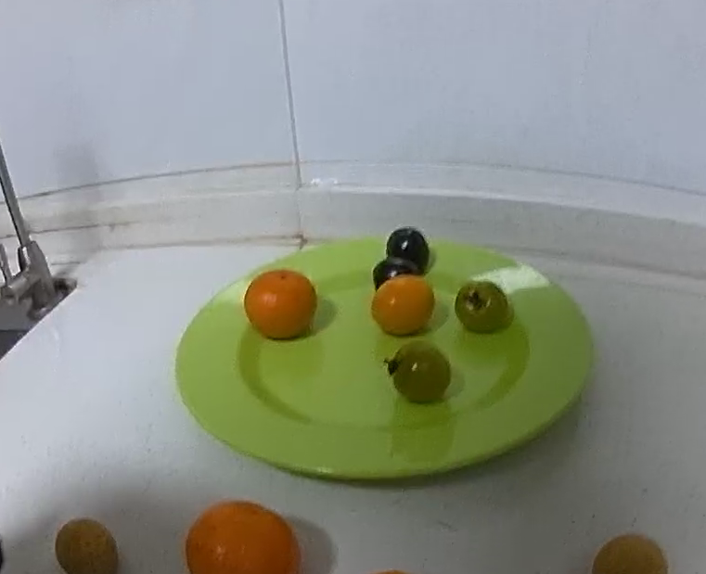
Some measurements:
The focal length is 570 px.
The distance between the camera and the green plate at (x=286, y=436) comes out to 236 mm.
The distance between the camera and the point at (x=88, y=82) comes out to 442 mm.
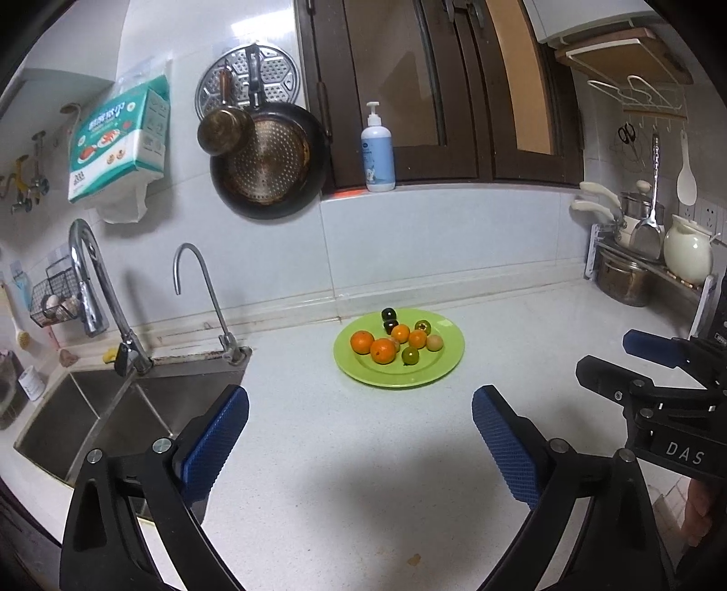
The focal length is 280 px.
The distance between the camera and the soap bottle at (x=378, y=150) comes out to 460 mm.
The distance between the camera and the point at (x=208, y=116) comes out to 313 mm.
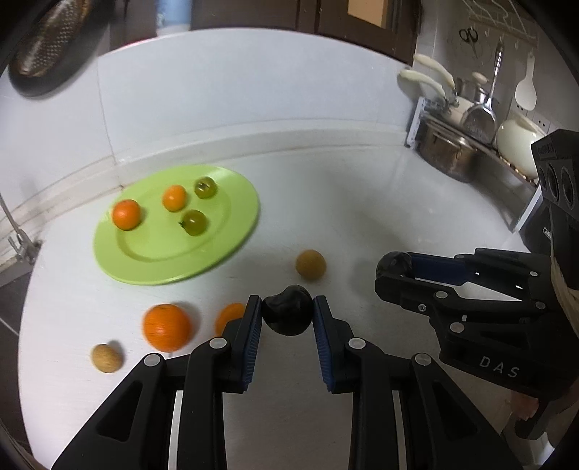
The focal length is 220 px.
The distance between the camera and the lime-green round plate at (x=152, y=268) comes out to 186 mm.
The distance between the camera and the point at (x=426, y=82) comes out to 348 mm.
